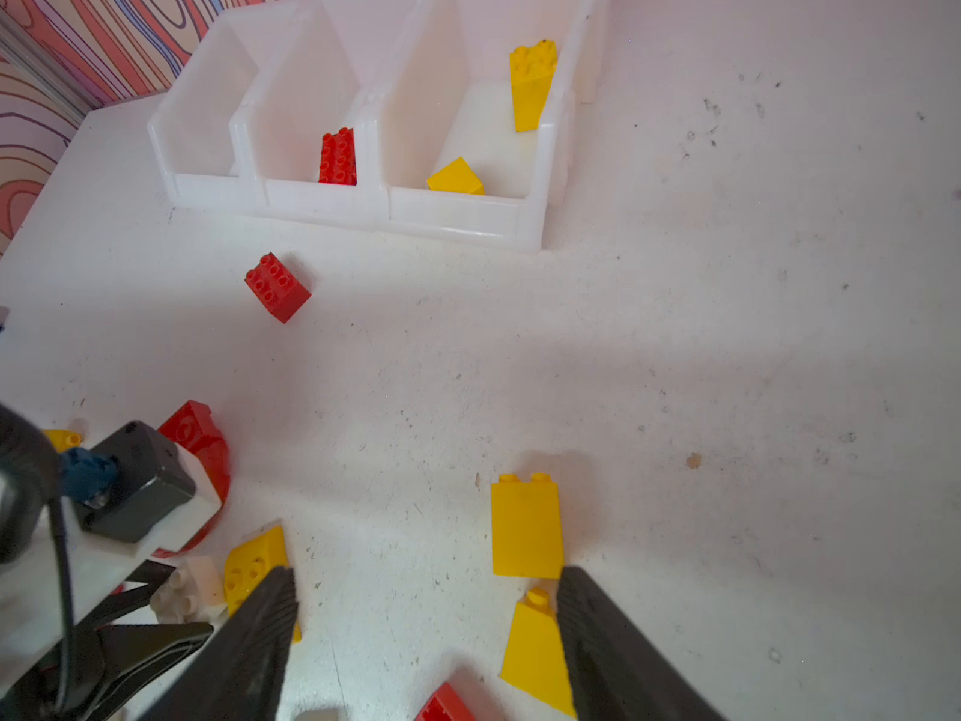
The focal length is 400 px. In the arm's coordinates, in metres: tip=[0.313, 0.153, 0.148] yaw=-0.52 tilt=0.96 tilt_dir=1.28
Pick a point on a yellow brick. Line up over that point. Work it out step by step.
Yellow brick: at (533, 61)
Going straight down, the gripper lands at: (505, 582)
Gap right in the image ≈ 0.052 m
Gap up in the image ≈ 0.308 m
Image right, in the arm's axes = (cos(yaw), sin(yaw)) = (cos(-0.52), sin(-0.52)) = (0.868, -0.497)
Image up, in the arm's axes = (-sin(yaw), cos(yaw)) = (0.497, 0.868)
Move = gap right × image right + gap up × image up = 0.052 × (0.868, -0.497) + 0.308 × (0.497, 0.868) = (0.198, 0.241) m
New position = tip + move = (0.313, 0.153) + (0.198, 0.241) = (0.511, 0.394) m
Distance to move = √(0.198² + 0.241²) = 0.312 m
Lined up before the move (within 0.02 m)? 0.312 ≥ 0.02, so no
